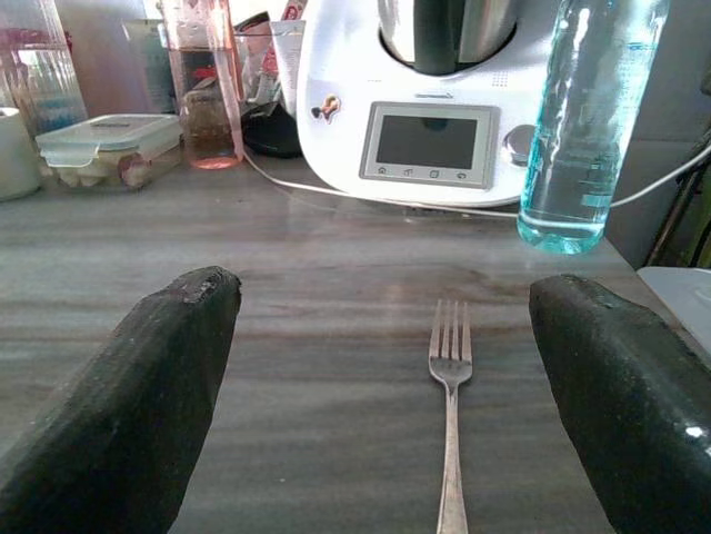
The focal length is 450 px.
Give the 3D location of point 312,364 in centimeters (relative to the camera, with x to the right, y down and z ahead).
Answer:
(-2.2, 5.7, 24.3)

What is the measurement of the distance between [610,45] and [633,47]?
1.4 centimetres

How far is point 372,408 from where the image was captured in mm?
215

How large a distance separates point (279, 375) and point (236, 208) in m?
0.25

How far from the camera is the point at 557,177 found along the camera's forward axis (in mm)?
339

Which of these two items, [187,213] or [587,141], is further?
[187,213]

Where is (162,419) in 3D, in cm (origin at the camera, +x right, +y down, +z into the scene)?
(-2.8, 2.4, 6.5)

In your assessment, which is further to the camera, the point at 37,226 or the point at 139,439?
the point at 37,226

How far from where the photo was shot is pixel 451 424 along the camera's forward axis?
0.20 metres

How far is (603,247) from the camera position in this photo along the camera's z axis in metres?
0.37

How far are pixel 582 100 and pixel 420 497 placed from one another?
27.6cm

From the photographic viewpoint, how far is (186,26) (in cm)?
50.4

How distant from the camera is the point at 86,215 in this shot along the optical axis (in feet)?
1.43

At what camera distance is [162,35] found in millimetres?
630

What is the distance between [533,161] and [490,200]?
5.6 centimetres

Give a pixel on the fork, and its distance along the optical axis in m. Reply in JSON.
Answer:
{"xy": [450, 423], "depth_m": 0.203}

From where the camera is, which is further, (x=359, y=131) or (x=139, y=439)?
(x=359, y=131)

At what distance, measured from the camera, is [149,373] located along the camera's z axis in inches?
2.46
